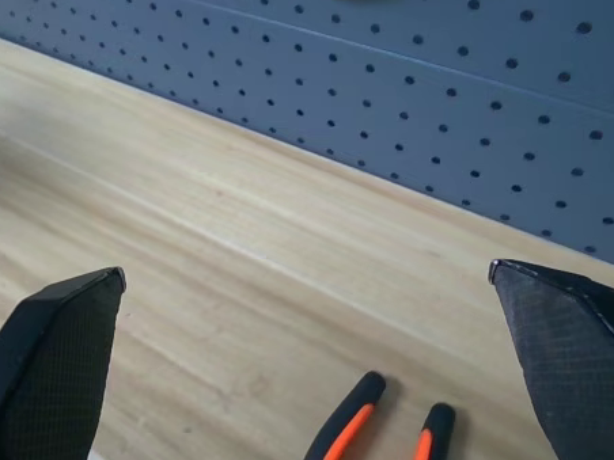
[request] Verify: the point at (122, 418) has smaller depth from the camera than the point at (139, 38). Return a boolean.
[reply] True
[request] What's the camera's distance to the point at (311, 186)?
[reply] About 36.3 cm.
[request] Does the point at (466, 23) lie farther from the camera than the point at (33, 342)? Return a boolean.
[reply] True
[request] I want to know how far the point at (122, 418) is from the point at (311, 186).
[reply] About 18.9 cm.
